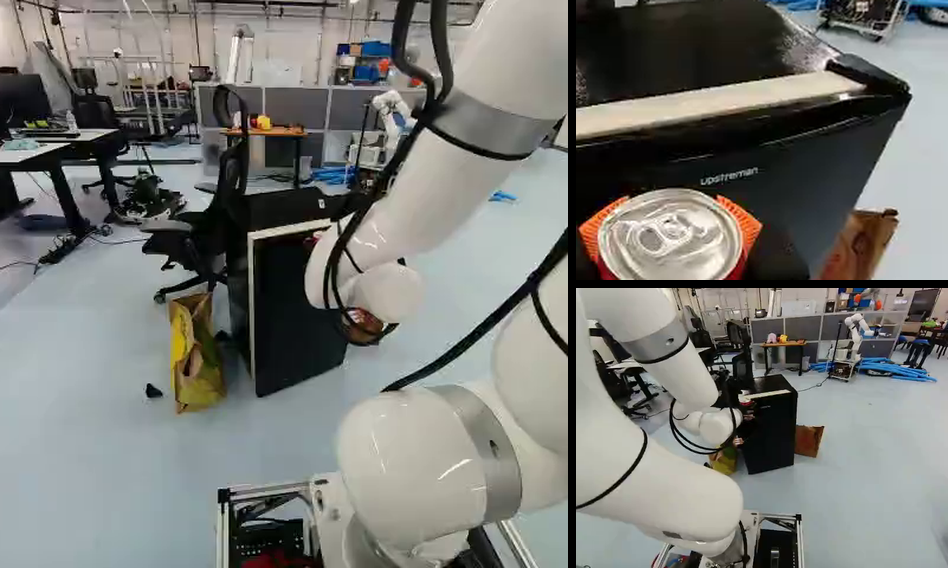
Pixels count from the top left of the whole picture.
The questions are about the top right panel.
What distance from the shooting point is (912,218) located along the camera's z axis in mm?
1486

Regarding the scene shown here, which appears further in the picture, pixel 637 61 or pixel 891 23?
pixel 891 23

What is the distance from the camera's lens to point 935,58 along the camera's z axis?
2.802 m

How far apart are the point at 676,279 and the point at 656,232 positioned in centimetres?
2.1

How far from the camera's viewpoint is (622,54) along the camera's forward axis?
471 mm

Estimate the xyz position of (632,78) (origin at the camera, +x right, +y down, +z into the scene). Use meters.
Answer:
(-0.163, -0.079, 0.422)

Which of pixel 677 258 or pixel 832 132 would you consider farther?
pixel 832 132

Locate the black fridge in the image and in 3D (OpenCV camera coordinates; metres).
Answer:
(669, 42), at (-0.142, -0.150, 0.521)

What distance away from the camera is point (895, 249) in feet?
4.438

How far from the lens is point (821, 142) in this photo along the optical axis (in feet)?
1.443

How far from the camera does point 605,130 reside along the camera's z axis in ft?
1.070

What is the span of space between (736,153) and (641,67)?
0.189 m

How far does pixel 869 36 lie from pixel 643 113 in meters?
2.925

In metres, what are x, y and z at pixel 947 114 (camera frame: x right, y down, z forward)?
(0.955, -0.128, 2.178)

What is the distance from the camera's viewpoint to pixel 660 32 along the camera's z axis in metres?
0.548

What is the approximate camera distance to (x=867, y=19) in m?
2.861

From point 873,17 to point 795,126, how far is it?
2684mm

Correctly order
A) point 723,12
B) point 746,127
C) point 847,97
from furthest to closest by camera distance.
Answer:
point 723,12
point 847,97
point 746,127
